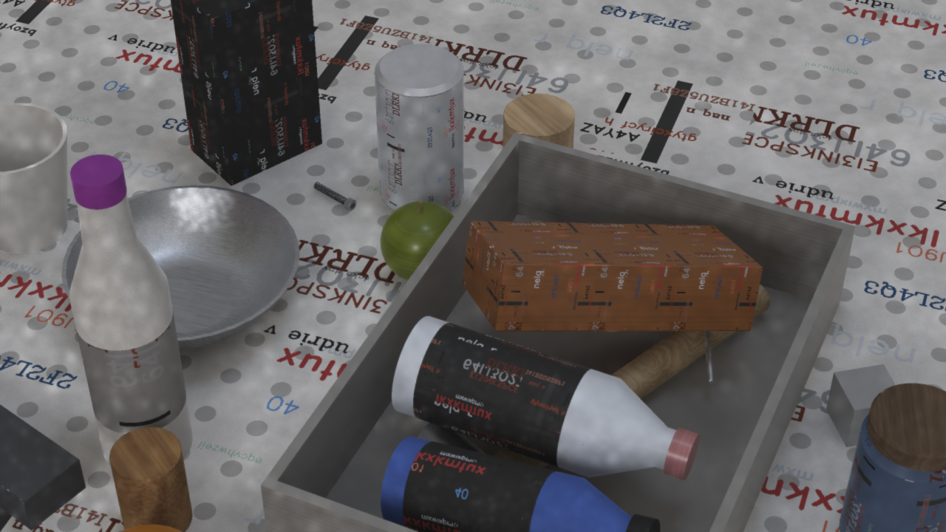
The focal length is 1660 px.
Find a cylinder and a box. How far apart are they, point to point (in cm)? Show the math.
Cylinder: at (151, 479), depth: about 100.2 cm
Box: at (609, 277), depth: about 107.8 cm
Gap in the image plane: about 30.8 cm
Depth gap = 107.8 - 100.2 = 7.6 cm
Straight-line distance = sqrt(gap in the image plane^2 + depth gap^2) = sqrt(30.8^2 + 7.6^2) = 31.7 cm
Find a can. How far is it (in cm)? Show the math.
Position in the image: (420, 125)
Edges: (419, 43), (419, 200)
Size in the image = 200 - 43 = 157 px
True size: about 11.8 cm
Distance = focal length * true size / size in the image = 1660 * 11.8 / 157 = 124.8 cm
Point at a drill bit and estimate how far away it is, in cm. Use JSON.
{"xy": [708, 357], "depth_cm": 113.3}
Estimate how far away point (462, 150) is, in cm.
126.4
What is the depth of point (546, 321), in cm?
107.7
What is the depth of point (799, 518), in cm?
106.1
